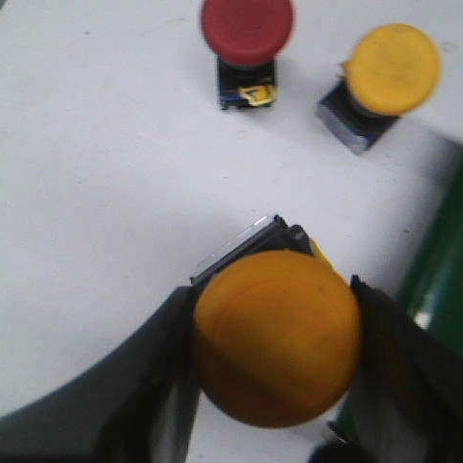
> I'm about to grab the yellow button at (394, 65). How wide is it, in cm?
roughly 3.5 cm
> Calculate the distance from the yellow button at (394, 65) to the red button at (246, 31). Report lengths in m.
roughly 0.061 m
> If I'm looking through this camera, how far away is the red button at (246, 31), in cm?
roughly 19.0 cm
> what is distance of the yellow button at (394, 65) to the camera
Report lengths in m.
roughly 0.193 m
